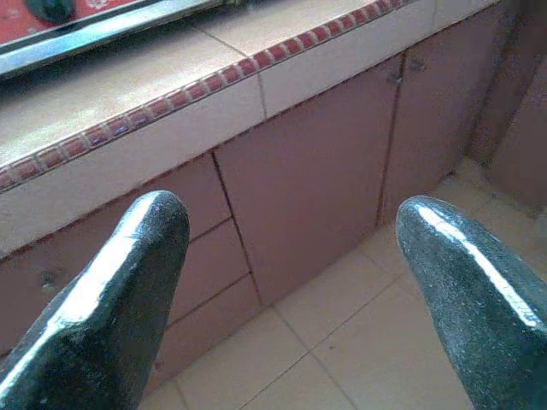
Depth to point [24, 128], please.
Options: 1.244 m | 0.310 m | 0.621 m | 0.155 m
0.310 m
Estimate the camera's range to point [473, 376].
Options: 0.036 m | 0.134 m | 0.019 m | 0.070 m
0.070 m
Which object, point [138, 280] or point [344, 374], has more distance to the camera?
Options: point [138, 280] | point [344, 374]
point [344, 374]
Which sits further from the lens, point [167, 204] or point [461, 22]?
Options: point [461, 22] | point [167, 204]
point [461, 22]
Find the depth of point [396, 193].
Options: 0.900 m | 0.519 m
0.900 m
Find the real distance, not the image one, between point [167, 204] and point [24, 128].
Options: 0.595 m | 0.305 m
0.305 m
